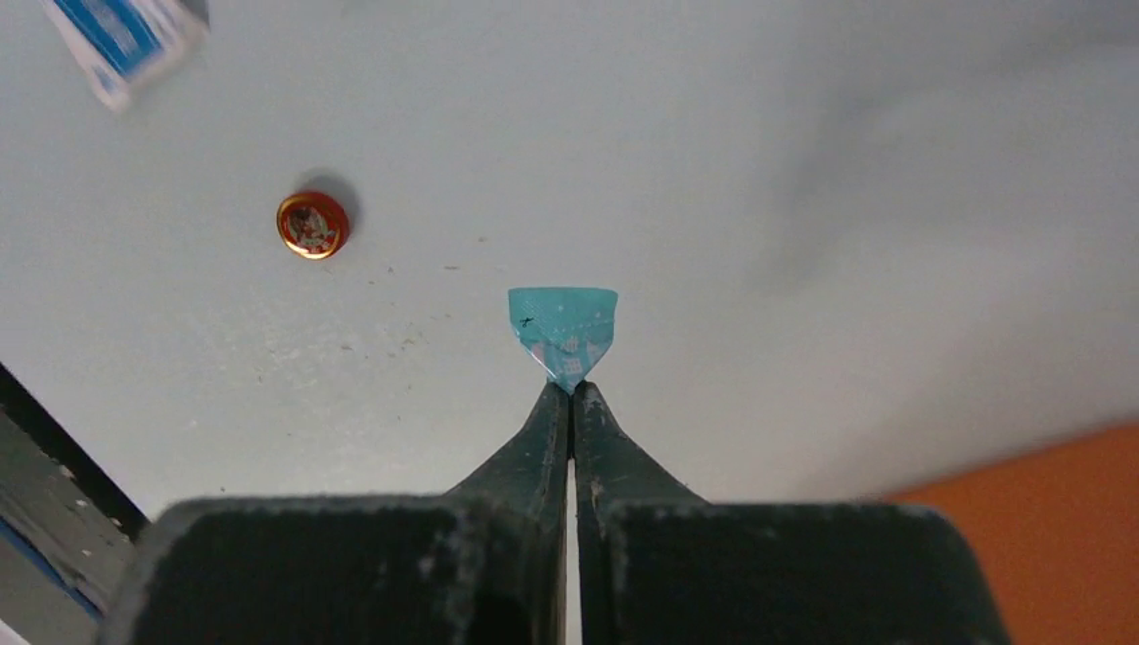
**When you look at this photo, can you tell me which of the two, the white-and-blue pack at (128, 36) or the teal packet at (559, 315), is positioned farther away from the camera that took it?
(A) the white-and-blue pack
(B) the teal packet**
A

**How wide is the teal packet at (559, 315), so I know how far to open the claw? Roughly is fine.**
2 cm.

